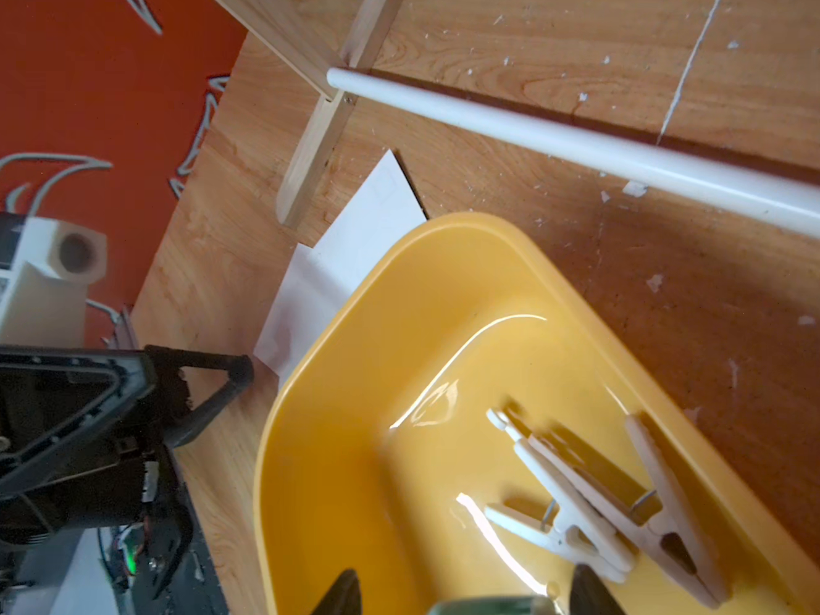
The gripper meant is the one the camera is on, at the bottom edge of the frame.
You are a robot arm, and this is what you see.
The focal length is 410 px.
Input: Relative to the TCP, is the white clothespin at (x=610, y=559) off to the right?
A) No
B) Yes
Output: B
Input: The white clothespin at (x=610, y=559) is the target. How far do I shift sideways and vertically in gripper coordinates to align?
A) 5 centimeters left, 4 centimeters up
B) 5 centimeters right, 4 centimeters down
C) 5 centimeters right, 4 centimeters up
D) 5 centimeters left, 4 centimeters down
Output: B
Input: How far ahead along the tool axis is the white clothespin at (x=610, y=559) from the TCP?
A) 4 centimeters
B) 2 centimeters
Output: A
